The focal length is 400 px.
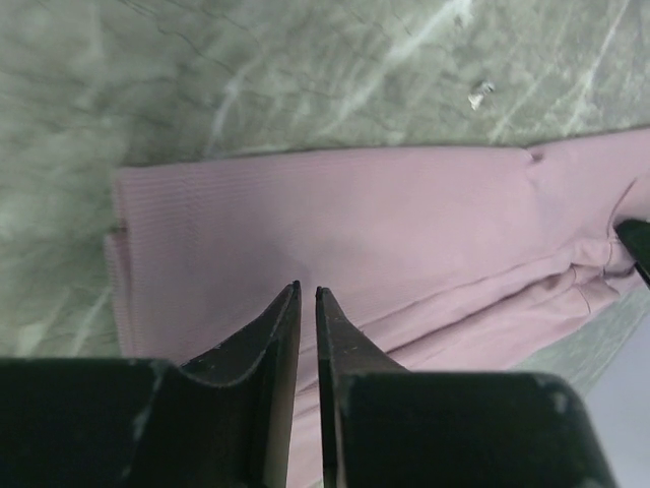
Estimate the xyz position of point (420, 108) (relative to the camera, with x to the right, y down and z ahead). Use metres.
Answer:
(0.039, -0.056, 0.160)

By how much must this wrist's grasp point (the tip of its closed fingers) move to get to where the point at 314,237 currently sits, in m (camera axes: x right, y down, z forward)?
(0.002, -0.021, 0.010)

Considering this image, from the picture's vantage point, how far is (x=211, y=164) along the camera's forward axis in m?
0.12

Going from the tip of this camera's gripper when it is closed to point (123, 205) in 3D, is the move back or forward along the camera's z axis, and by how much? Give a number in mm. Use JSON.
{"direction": "back", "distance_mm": 34}

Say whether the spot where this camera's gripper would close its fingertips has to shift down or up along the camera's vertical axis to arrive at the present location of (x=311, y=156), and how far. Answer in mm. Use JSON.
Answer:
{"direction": "up", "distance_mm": 50}

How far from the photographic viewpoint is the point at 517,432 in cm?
3.0

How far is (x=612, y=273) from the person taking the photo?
1.053 ft

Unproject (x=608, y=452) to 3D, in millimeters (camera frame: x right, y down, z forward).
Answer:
(455, 328, 627)

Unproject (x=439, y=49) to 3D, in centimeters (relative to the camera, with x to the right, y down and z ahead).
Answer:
(4.4, -7.5, 15.0)

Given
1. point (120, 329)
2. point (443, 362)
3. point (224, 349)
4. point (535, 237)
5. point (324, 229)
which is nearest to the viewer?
point (224, 349)

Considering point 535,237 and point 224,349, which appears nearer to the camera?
point 224,349

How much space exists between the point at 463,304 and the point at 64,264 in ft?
0.69

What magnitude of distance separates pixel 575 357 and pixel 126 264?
529 millimetres

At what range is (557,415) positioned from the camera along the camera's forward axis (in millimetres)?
32

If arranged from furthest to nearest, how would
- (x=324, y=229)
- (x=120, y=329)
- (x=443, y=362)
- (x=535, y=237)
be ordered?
(x=443, y=362) → (x=535, y=237) → (x=324, y=229) → (x=120, y=329)

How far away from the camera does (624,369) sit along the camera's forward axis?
619 millimetres

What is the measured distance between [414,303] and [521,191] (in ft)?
0.28

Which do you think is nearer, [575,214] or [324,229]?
[324,229]

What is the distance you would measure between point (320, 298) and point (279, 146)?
5.3 cm

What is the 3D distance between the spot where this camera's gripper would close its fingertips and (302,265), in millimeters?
17

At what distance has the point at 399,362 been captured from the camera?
23.7 centimetres

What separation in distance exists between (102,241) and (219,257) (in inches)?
1.48

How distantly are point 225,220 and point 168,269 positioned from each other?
0.082 ft

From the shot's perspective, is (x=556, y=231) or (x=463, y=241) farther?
(x=556, y=231)

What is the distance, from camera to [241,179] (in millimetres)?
131

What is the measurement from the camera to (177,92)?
0.360 feet

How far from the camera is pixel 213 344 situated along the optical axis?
6.14 inches
